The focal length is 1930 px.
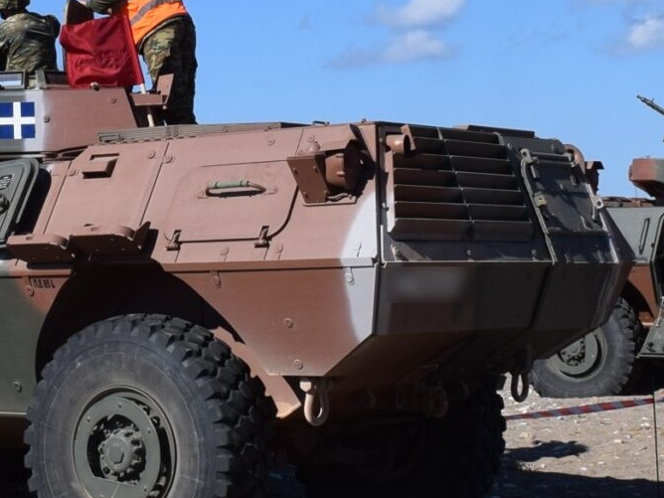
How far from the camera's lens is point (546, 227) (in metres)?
8.88

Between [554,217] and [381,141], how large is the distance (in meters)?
1.25

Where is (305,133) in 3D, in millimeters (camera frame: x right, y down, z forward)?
(-117, -485, 8220)

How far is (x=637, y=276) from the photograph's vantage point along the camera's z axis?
17.5 m

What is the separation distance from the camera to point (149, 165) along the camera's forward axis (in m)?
8.73

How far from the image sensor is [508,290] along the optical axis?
8474mm

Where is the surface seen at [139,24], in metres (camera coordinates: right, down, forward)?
(-1.01, -1.18, 10.16)

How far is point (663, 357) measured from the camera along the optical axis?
17.4 m

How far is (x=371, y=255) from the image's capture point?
7.78 meters

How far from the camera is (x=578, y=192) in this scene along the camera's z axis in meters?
9.44

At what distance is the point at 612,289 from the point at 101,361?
8.29ft

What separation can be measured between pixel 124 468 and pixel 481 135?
7.19ft

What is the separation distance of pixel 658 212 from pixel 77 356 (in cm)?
983

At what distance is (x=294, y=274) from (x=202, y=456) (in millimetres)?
859

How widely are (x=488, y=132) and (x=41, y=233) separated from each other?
208 cm

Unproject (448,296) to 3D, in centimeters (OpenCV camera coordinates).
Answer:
(47, 20, 811)

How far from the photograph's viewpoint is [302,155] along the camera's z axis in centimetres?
810

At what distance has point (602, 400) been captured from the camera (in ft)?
56.0
